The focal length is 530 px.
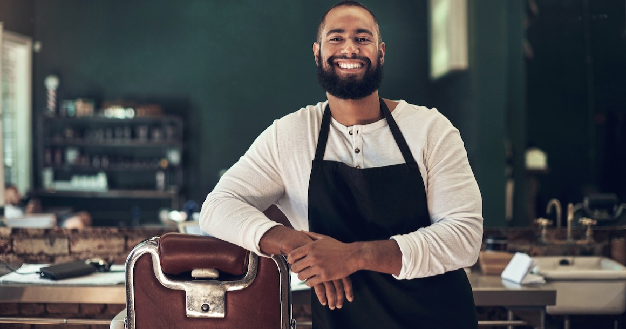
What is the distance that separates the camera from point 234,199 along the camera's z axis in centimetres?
153

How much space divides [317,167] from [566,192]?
2854 millimetres

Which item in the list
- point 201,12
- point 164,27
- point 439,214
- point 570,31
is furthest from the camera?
point 164,27

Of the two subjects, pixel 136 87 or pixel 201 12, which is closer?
pixel 201 12

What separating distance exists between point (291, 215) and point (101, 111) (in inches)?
206

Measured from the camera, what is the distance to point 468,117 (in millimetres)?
3957

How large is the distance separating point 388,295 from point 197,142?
4.86m

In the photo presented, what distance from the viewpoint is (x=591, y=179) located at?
3771 mm

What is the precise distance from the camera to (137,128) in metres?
6.48

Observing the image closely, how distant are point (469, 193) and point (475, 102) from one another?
2757 mm

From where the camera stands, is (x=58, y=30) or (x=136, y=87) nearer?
(x=58, y=30)

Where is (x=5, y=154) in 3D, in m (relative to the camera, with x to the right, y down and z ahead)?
(-2.06, -0.07, 3.57)

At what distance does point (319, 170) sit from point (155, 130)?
17.2 feet

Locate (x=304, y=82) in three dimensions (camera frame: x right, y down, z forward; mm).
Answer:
(-67, -656, 4258)

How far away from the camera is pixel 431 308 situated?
1.50m

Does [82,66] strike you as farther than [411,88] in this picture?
Yes

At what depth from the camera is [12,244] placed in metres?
2.87

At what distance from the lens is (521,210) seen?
380cm

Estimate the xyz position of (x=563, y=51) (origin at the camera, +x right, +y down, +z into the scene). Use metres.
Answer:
(1.72, -0.78, 3.65)

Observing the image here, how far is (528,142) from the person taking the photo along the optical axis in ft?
13.6

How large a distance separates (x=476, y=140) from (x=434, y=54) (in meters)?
0.80

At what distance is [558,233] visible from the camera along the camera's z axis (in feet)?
9.41

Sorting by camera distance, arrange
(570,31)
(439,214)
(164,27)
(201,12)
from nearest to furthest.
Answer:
(439,214), (570,31), (201,12), (164,27)
